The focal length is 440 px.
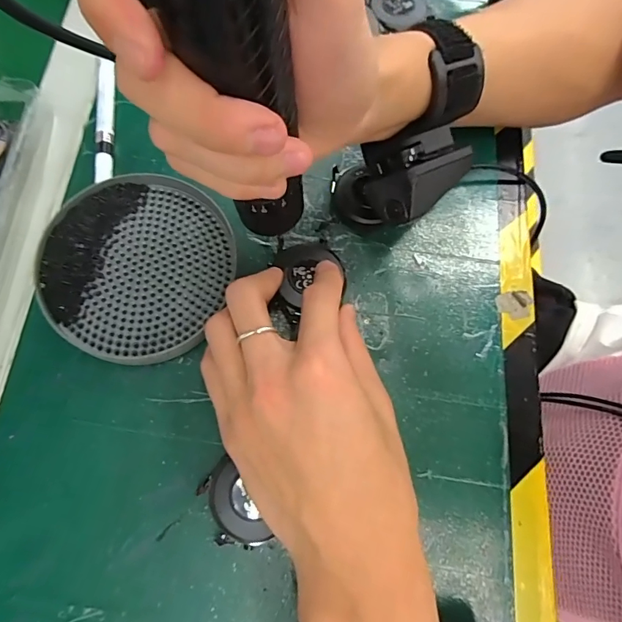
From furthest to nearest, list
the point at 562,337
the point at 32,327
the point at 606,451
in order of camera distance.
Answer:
the point at 562,337
the point at 606,451
the point at 32,327

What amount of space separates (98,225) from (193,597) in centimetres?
21.0

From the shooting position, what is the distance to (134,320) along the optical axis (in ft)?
0.801

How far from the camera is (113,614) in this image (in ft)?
0.676

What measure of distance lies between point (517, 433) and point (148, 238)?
0.240 m

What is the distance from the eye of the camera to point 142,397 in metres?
0.238

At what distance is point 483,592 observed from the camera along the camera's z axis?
230mm

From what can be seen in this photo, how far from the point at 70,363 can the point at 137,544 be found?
104 mm

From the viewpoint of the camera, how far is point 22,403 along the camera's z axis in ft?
0.747

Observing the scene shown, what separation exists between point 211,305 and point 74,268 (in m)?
0.082

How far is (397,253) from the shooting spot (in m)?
0.287

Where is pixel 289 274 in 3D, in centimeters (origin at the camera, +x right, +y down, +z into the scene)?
(-1.4, -2.1, 26.1)

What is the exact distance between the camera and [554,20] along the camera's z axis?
0.858ft

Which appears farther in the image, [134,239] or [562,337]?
[562,337]

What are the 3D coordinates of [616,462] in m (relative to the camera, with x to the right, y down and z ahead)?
(0.213, 0.108, 0.345)

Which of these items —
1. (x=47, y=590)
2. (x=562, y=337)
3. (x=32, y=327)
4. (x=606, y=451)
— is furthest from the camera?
(x=562, y=337)

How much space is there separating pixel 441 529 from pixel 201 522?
12.3 cm

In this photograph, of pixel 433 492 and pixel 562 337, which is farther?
pixel 562 337

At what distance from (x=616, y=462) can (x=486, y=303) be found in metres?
0.167

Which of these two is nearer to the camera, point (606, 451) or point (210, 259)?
point (210, 259)

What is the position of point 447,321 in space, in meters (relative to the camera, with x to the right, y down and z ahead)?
(0.080, 0.006, 0.277)

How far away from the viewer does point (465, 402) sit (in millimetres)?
263

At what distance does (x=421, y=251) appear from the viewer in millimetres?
290
